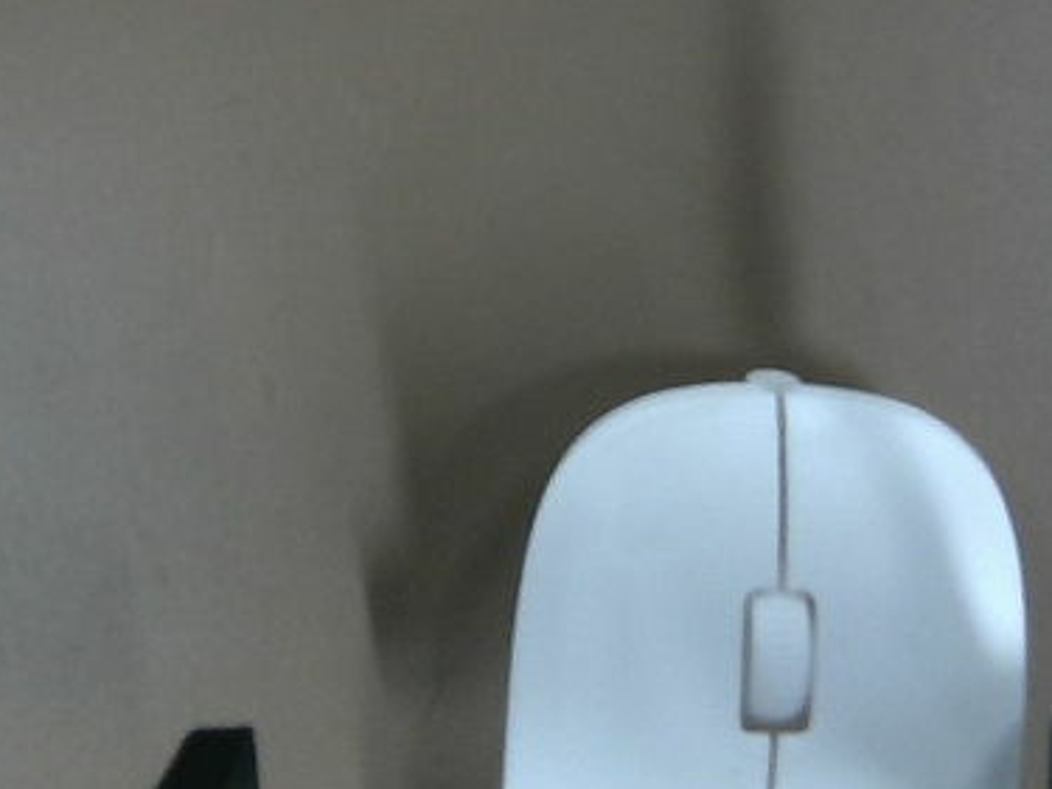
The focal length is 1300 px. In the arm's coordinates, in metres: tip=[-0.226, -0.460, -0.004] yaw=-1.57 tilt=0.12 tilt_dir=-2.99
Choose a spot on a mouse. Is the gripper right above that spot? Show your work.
Mouse: at (764, 678)
Going straight down, the gripper lands at: (645, 748)
Error right in the picture ≈ 0.014 m
Error up in the picture ≈ 0.011 m
Picture right, in the arm's axes = (cos(yaw), sin(yaw)) = (cos(-1.57), sin(-1.57)) = (0.001, -1.000)
Picture up, in the arm's axes = (-sin(yaw), cos(yaw)) = (1.000, 0.001)
Move = error right · picture right + error up · picture up = 0.014 · (0.001, -1.000) + 0.011 · (1.000, 0.001) = (0.011, -0.014) m
Goal = tip + move = (-0.226, -0.460) + (0.011, -0.014) = (-0.215, -0.474) m
Distance to move = √(0.011² + (-0.014)²) = 0.018 m
Lined up (within 0.02 m)? 0.018 < 0.02, so yes
